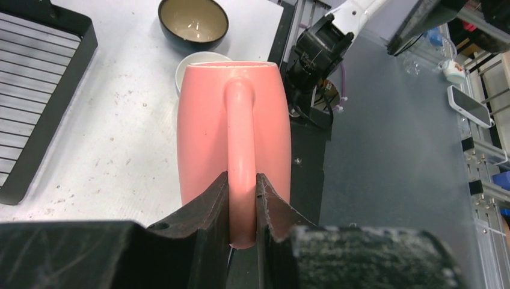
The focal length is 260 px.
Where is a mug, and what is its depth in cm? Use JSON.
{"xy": [233, 114], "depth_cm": 13.0}
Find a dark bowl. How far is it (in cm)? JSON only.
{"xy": [193, 19], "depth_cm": 50.0}
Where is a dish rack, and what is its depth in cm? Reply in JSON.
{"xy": [48, 41], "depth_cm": 42.7}
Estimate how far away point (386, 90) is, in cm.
65.3
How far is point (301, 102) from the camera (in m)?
0.533
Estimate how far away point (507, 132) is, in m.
2.138
